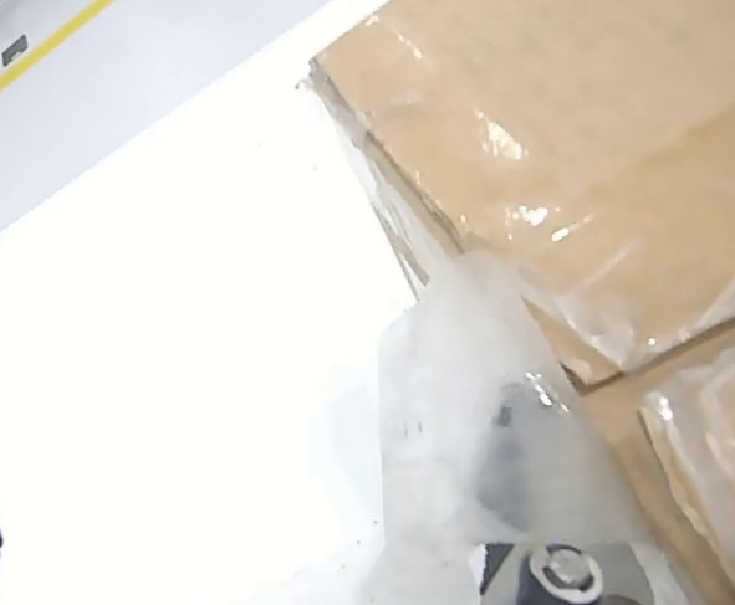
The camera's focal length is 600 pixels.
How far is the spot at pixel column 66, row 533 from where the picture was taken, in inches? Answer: 11.9
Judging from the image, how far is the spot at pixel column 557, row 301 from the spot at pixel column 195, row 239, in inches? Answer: 12.2
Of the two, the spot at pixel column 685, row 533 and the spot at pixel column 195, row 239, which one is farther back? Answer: spot at pixel column 195, row 239
